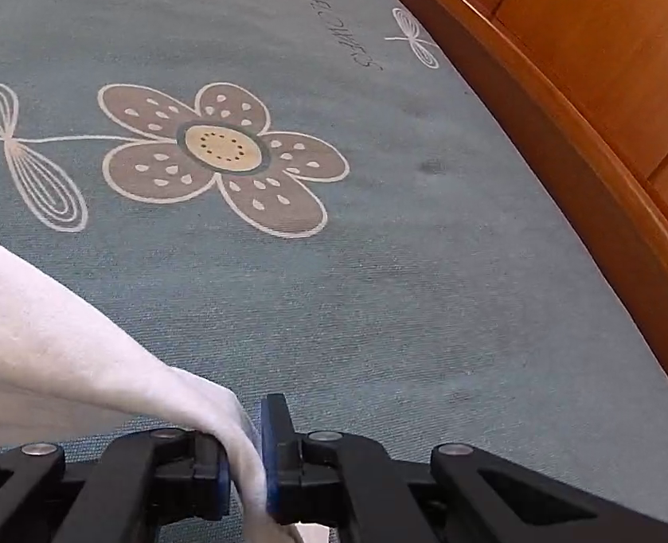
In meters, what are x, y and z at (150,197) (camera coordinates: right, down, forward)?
(-0.092, -0.037, 0.288)

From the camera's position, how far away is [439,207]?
391 millimetres

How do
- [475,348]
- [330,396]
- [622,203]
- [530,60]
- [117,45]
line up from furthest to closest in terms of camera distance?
[530,60], [622,203], [117,45], [475,348], [330,396]

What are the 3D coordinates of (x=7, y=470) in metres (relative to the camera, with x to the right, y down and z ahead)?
(-0.046, 0.029, 0.073)

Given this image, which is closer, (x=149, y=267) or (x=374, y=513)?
(x=374, y=513)

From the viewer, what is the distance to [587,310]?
39.1 centimetres

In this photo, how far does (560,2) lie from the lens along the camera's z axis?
507 mm

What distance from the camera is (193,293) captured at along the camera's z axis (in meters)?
0.259

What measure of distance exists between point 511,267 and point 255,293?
190 mm

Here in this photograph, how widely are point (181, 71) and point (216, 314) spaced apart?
0.675ft

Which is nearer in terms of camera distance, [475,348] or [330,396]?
[330,396]

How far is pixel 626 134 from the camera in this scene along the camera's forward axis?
0.455m

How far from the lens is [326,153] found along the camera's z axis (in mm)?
380

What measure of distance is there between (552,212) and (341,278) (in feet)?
0.802

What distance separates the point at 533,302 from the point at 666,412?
13.0 cm

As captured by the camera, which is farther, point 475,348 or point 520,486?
point 475,348

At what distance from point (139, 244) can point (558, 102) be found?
39.0 cm

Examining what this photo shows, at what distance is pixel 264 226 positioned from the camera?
308 millimetres

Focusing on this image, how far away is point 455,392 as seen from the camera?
0.287m

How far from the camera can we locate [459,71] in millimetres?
594

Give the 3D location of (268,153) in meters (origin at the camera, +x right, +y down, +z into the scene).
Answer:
(-0.039, -0.072, 0.354)

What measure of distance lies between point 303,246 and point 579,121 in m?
0.301

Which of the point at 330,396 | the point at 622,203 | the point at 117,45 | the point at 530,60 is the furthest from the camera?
the point at 530,60
